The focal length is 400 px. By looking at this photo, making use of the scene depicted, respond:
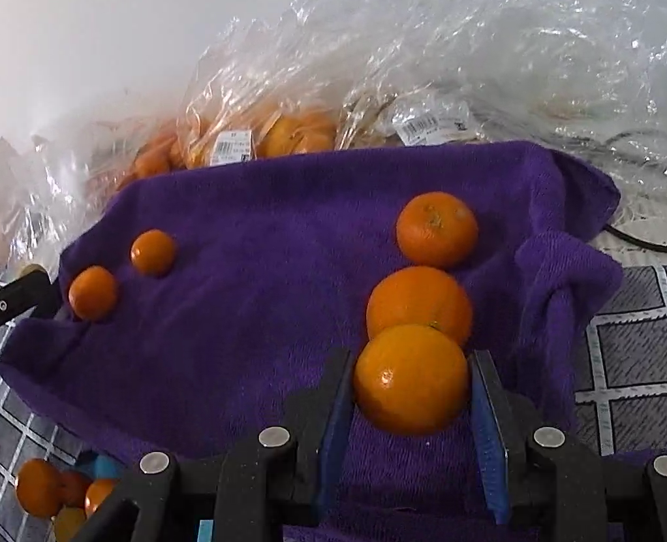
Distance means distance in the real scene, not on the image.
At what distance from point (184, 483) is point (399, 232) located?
155mm

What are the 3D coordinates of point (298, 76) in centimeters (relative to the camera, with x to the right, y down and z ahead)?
(-3.8, -17.4, 33.5)

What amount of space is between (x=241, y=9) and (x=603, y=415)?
449mm

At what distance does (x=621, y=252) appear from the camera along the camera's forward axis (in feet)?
0.569

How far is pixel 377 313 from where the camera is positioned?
15.2cm

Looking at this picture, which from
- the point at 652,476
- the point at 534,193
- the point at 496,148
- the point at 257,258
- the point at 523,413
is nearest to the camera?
the point at 652,476

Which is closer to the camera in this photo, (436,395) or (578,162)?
(436,395)

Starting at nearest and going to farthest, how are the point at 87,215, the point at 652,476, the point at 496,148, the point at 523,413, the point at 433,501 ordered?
1. the point at 652,476
2. the point at 523,413
3. the point at 433,501
4. the point at 496,148
5. the point at 87,215

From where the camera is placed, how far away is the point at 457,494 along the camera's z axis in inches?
4.71

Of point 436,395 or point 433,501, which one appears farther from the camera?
point 433,501

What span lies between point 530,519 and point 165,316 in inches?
8.89

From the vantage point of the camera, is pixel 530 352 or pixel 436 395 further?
pixel 530 352

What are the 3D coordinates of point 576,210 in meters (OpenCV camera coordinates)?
(0.134, -0.034, 0.193)

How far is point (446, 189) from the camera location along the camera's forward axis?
226mm

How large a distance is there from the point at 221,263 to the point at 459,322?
16.7 centimetres

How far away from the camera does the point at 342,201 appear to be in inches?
10.13

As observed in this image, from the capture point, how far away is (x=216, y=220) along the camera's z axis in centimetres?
29.4

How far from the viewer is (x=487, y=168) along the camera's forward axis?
0.212 meters

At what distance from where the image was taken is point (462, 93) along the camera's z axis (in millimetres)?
254

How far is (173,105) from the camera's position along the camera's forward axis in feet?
1.490

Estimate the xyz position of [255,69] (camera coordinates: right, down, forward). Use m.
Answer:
(-0.081, -0.188, 0.345)

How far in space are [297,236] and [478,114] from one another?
146 millimetres

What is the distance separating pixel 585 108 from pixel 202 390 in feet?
1.039
